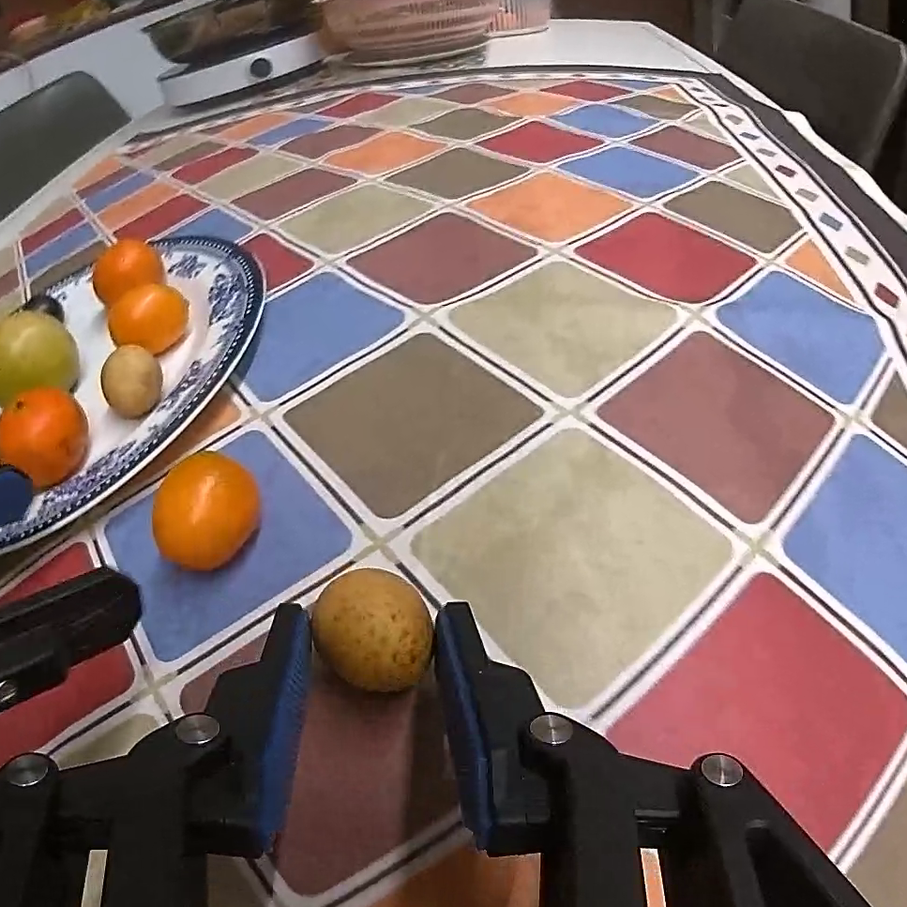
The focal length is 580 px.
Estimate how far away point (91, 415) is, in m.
0.230
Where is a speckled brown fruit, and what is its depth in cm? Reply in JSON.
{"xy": [370, 621], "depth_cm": 11.0}
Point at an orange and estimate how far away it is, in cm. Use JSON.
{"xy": [209, 498], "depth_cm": 15.4}
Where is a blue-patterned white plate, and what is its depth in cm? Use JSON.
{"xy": [219, 278], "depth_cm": 26.3}
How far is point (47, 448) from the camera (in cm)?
19.0
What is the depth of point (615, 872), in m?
0.048
